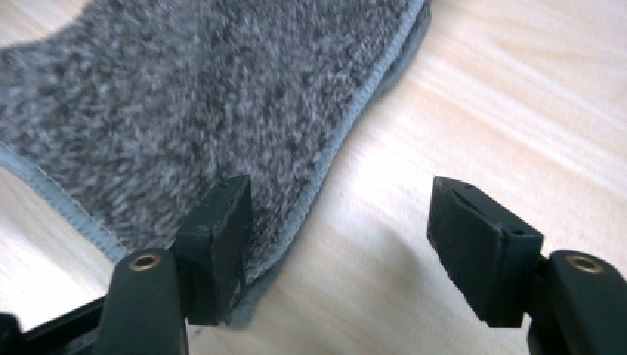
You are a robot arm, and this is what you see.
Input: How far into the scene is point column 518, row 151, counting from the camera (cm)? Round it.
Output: 14
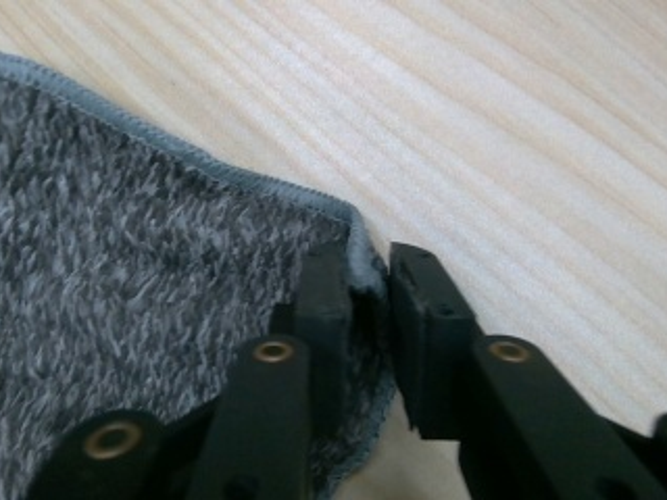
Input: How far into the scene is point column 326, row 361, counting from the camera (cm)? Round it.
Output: 7
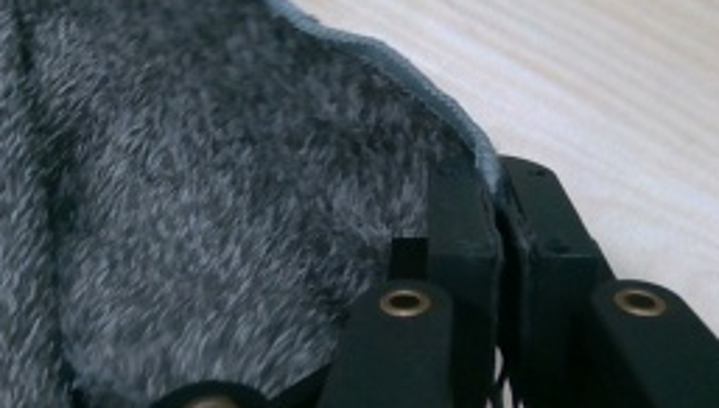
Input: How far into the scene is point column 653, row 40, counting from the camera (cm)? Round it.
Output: 21
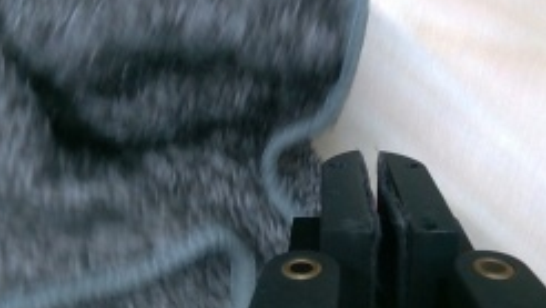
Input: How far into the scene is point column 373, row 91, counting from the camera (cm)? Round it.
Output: 15
